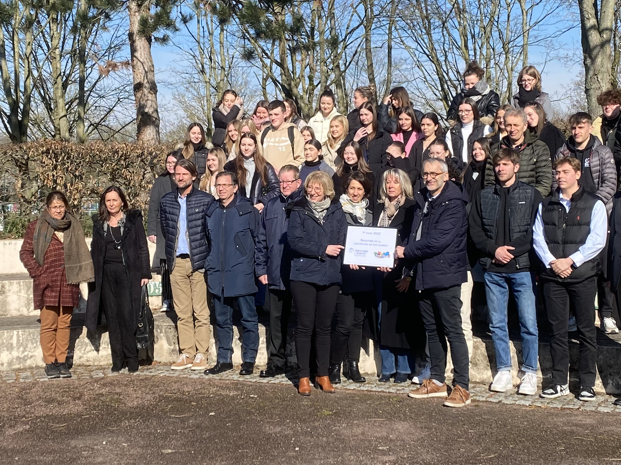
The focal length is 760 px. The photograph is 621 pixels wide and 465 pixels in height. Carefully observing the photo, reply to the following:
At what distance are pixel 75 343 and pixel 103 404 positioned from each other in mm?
1909

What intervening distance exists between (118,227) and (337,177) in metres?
2.37

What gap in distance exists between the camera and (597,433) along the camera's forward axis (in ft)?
17.7

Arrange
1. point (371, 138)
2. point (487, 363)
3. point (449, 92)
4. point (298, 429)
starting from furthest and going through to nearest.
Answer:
point (449, 92), point (371, 138), point (487, 363), point (298, 429)

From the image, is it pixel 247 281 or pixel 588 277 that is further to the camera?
pixel 247 281

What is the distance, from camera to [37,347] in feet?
28.1

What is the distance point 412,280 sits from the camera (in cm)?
684

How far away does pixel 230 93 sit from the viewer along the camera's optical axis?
33.4ft

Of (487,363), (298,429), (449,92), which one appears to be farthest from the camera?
(449,92)

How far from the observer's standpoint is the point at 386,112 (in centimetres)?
894

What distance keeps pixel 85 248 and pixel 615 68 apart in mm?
19911

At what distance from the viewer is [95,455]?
539 centimetres

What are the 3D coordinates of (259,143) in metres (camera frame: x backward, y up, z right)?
(-9.15, 1.07, -0.61)

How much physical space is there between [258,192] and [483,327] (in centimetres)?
286

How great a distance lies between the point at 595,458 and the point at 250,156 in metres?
5.11

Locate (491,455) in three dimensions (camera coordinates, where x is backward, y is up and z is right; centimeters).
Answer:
(-505, -150, 122)

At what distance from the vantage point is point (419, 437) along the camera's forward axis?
216 inches

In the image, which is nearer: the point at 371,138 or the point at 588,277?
the point at 588,277

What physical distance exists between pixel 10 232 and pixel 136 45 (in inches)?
183

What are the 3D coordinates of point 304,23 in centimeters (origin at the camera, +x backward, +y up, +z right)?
(-1681, 464, -13)

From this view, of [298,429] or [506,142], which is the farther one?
[506,142]

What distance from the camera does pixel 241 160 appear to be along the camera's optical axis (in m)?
8.56

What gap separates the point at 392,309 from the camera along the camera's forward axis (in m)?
7.08
